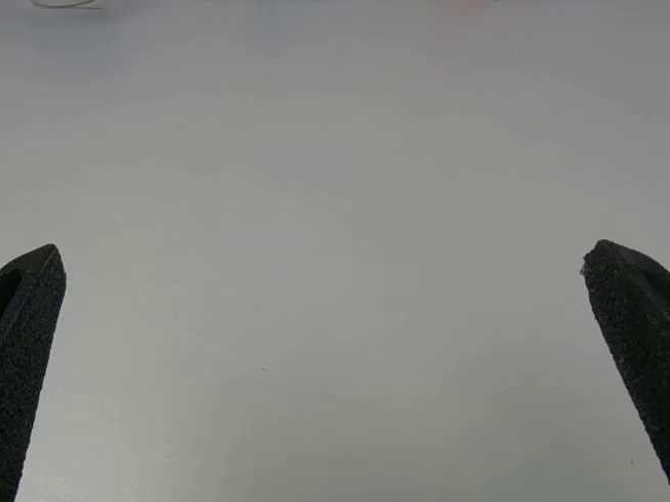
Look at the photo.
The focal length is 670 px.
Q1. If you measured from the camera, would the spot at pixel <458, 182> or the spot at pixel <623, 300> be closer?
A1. the spot at pixel <623, 300>

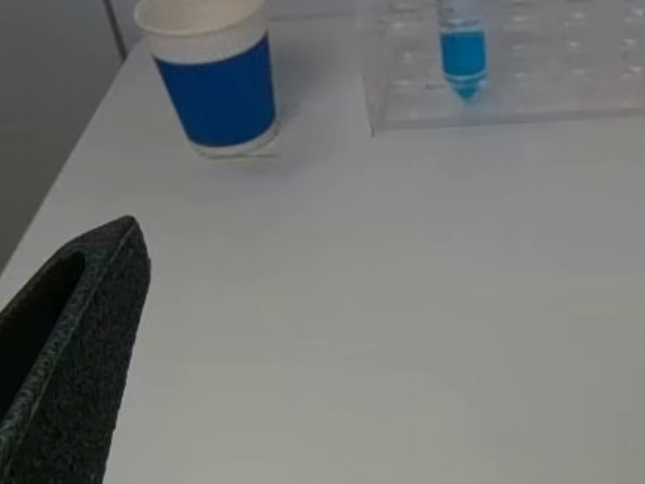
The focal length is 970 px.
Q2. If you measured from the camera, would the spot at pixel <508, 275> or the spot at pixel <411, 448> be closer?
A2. the spot at pixel <411, 448>

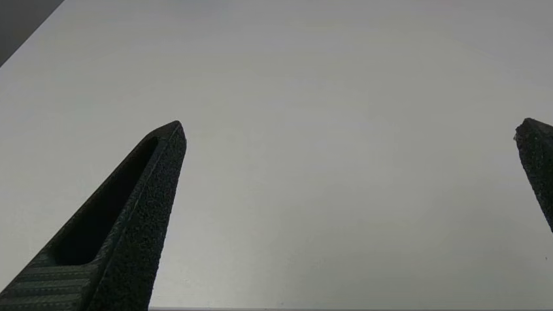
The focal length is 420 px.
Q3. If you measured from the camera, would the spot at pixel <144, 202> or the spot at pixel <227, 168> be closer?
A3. the spot at pixel <144, 202>

